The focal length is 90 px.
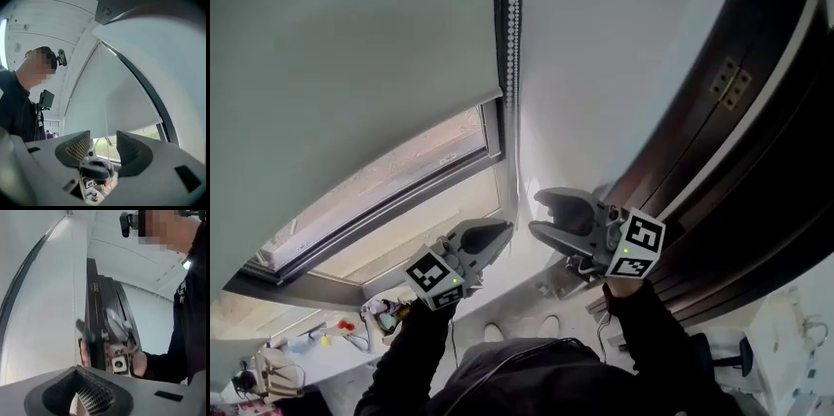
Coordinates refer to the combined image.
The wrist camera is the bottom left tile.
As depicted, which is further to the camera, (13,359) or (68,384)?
(13,359)

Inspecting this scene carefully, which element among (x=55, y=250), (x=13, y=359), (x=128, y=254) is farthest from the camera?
(x=128, y=254)

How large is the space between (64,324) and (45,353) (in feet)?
0.34

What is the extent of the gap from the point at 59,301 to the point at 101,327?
0.619ft

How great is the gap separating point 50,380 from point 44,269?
39.5 centimetres

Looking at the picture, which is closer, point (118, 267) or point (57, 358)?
point (57, 358)

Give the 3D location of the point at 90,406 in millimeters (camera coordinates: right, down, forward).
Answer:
(-5, 100, 67)

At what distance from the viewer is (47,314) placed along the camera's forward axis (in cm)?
23.7

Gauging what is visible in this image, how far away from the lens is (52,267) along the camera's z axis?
31.8cm

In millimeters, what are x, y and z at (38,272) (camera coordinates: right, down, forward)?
(-243, -178, 288)

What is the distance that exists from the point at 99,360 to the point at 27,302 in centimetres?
28.1

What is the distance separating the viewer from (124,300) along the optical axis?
2.030 ft

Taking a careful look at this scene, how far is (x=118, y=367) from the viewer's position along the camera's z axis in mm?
176

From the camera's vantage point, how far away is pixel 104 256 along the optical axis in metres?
1.59

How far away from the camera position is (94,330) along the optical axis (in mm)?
340

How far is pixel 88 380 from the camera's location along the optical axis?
0.07 meters

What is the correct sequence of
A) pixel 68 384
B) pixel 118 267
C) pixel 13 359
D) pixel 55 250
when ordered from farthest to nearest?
pixel 118 267 > pixel 55 250 > pixel 13 359 > pixel 68 384

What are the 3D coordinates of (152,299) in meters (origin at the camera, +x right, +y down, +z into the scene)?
(1.267, -0.341, 2.314)

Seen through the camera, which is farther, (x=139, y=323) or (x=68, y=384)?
(x=139, y=323)

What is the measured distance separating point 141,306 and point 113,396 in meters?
2.15

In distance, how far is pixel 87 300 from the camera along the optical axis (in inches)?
15.19

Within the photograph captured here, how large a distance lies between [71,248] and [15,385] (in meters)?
0.56

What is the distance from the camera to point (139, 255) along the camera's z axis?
63.10 inches
